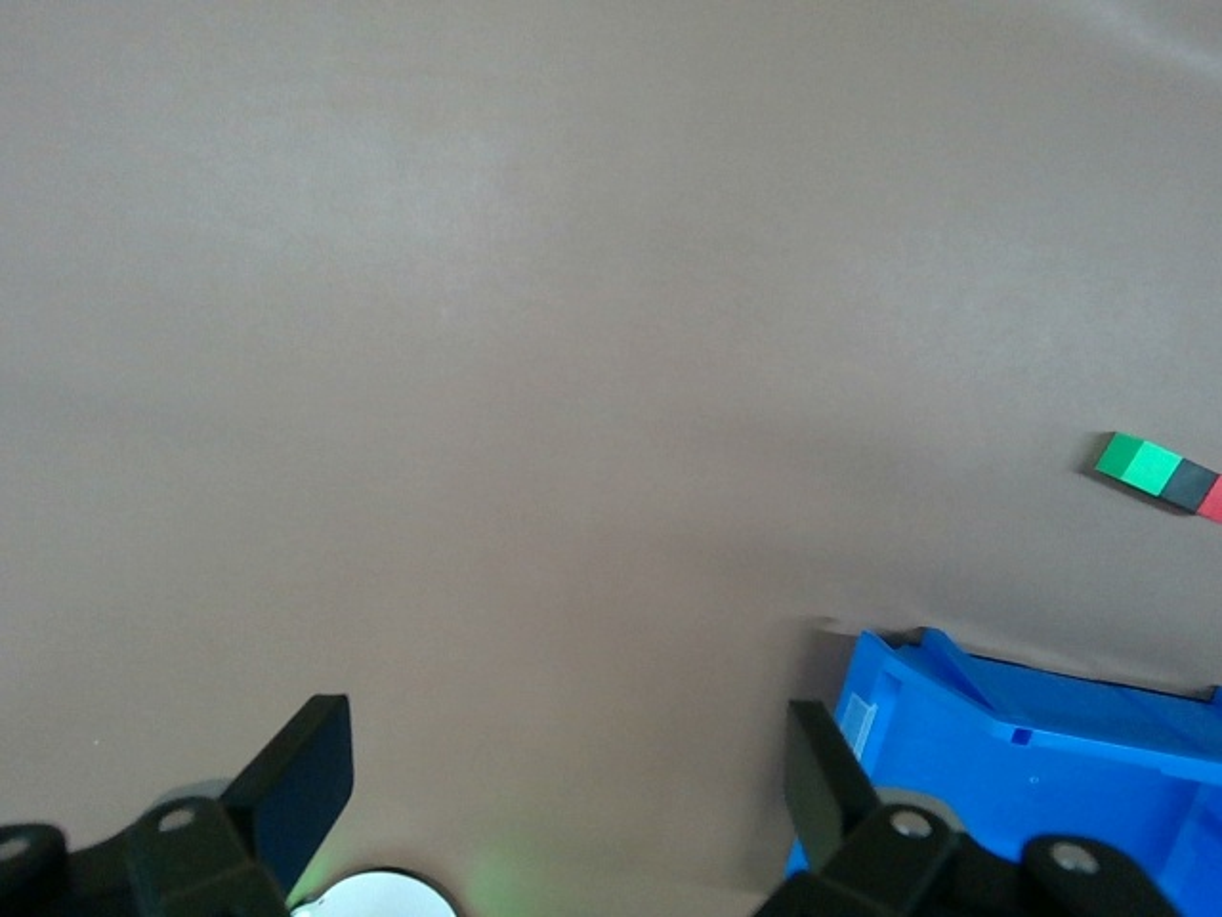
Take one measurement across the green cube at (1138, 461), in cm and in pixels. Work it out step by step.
Real size ≈ 3.6 cm
Opposite edges: (1128, 484), (1148, 441)
Size in pixels = √((1148 − 1128)² + (484 − 441)²) = 47 px
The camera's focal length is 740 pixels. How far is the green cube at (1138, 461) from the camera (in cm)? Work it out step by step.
Distance from the camera = focal length × real size / size in pixels = 740 × 3.6 / 47 = 56.7 cm
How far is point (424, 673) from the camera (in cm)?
62.6
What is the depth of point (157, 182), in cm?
55.0
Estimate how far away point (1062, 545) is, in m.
0.60
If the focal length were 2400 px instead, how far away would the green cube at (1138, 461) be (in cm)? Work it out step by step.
Distance from the camera = focal length × real size / size in pixels = 2400 × 3.6 / 47 = 183.8 cm
